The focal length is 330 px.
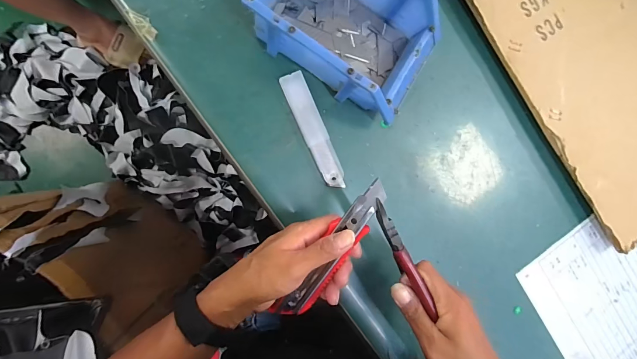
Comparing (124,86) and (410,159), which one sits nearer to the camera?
(410,159)

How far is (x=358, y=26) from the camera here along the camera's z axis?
36.5cm

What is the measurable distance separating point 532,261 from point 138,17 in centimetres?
53.0

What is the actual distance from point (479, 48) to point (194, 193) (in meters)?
0.76

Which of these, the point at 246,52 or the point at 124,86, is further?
the point at 124,86

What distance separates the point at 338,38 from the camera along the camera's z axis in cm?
35.9

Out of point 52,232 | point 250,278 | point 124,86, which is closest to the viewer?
point 250,278

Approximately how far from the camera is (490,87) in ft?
1.28

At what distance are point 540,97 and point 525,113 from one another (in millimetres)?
24

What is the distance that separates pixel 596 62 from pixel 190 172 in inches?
33.82

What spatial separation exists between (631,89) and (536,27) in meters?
0.15

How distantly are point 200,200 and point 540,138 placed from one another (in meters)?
0.80

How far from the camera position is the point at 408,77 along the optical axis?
0.34 m

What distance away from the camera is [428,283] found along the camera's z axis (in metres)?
0.28

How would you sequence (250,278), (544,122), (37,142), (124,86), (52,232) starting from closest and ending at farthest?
(250,278) → (544,122) → (52,232) → (124,86) → (37,142)

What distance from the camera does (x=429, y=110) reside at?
38.6 cm

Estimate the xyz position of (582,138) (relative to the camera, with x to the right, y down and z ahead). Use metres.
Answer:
(0.320, -0.049, 0.397)

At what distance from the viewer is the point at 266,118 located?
352 millimetres

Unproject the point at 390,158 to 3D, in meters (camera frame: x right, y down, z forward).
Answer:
(0.083, -0.025, 0.378)

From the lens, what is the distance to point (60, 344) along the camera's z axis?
1.463ft

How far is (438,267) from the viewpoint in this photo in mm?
390

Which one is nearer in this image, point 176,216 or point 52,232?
point 52,232

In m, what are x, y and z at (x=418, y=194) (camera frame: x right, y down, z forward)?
(0.118, 0.018, 0.385)
